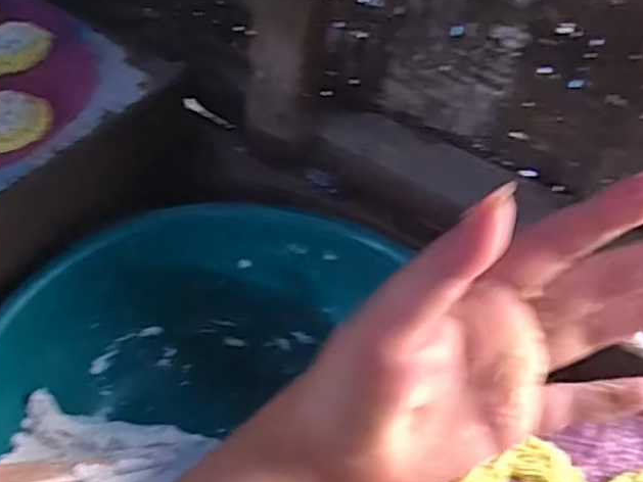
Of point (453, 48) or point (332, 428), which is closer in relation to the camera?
point (332, 428)

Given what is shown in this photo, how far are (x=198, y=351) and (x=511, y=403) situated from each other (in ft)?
1.512

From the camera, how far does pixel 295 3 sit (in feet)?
1.860

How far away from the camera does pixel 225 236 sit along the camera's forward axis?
0.604 m

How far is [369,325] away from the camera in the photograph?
21.5 cm

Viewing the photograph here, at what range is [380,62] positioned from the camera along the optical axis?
2.403 feet

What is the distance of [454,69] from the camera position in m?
0.699

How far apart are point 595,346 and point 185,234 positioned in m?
0.400

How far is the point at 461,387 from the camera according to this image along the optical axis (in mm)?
242

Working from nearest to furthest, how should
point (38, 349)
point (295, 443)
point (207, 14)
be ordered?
point (295, 443) → point (38, 349) → point (207, 14)

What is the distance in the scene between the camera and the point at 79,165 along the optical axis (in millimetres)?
532

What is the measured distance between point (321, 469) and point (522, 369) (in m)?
0.082

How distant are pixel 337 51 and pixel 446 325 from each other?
0.573 meters

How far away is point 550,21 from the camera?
62.7 cm

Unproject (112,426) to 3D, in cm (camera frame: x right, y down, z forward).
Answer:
(-19.3, 17.3, 55.6)

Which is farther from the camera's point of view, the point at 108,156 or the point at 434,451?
the point at 108,156

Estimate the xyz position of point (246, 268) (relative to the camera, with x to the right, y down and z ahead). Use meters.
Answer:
(-0.075, 0.028, 0.624)

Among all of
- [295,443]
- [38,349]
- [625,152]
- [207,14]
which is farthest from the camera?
[207,14]

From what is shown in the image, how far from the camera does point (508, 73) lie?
673 millimetres

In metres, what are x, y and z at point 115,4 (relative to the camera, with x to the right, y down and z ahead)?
(-0.279, -0.314, 0.861)

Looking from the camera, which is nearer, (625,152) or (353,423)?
(353,423)

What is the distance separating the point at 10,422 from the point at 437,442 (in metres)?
0.401

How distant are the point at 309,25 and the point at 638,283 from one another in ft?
1.360
